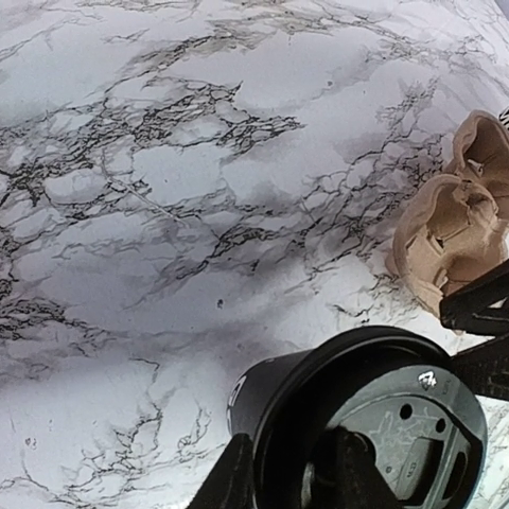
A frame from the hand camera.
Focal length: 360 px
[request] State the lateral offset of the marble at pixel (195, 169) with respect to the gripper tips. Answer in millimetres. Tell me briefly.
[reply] About 62 mm to the left, I think.
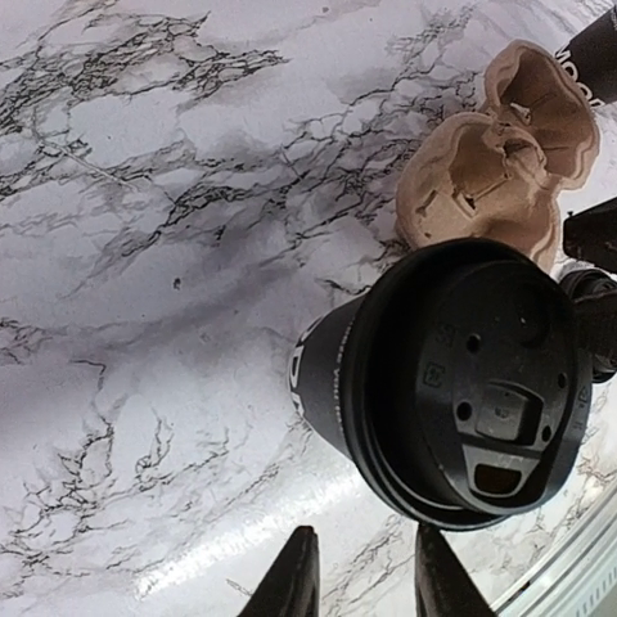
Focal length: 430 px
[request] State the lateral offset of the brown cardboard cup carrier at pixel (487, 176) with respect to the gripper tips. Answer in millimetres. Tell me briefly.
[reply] About 73 mm to the right, I think.
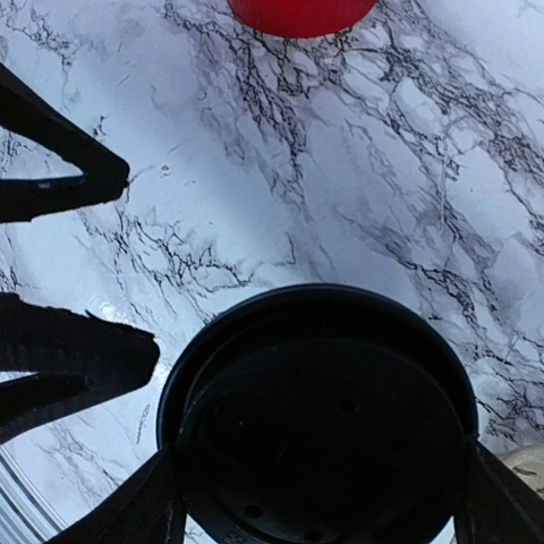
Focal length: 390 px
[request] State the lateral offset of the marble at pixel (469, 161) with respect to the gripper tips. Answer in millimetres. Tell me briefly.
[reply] About 90 mm to the right, I think.
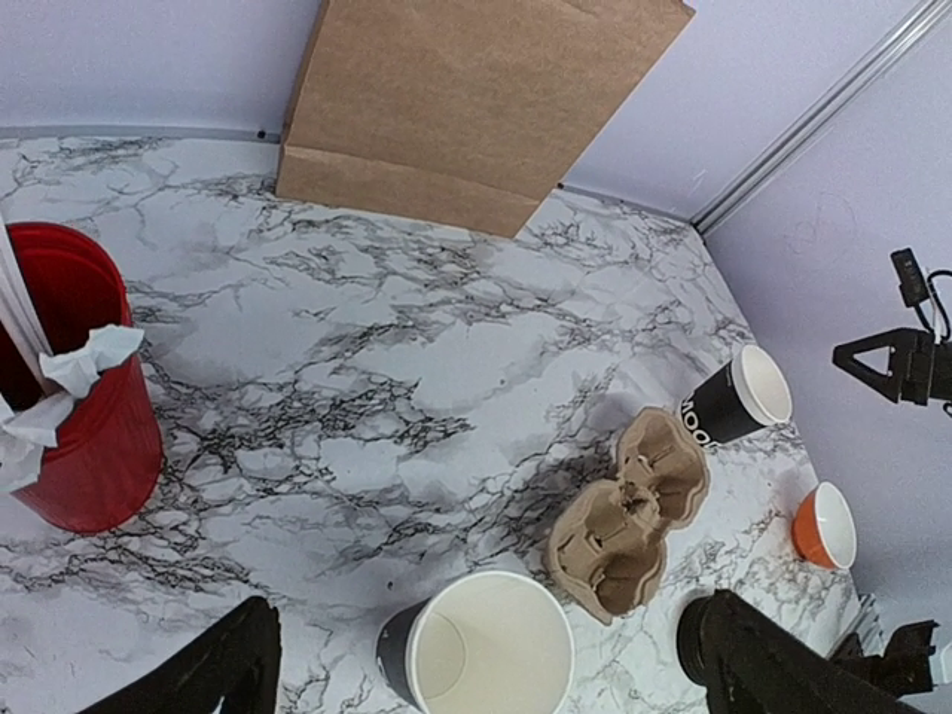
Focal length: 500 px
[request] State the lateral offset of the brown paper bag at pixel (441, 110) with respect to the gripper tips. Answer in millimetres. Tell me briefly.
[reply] About 38 mm to the left, I think.
